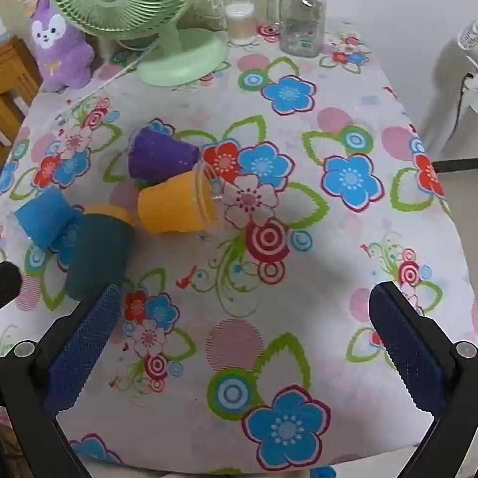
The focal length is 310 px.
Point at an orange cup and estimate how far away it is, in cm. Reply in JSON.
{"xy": [178, 204], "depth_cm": 31.4}
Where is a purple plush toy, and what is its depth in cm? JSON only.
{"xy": [62, 53], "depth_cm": 47.4}
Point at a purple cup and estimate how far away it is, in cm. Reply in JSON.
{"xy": [156, 156], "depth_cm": 35.1}
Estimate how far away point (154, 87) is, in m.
0.506
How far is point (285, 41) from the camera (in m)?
0.492
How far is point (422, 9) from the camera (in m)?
0.532
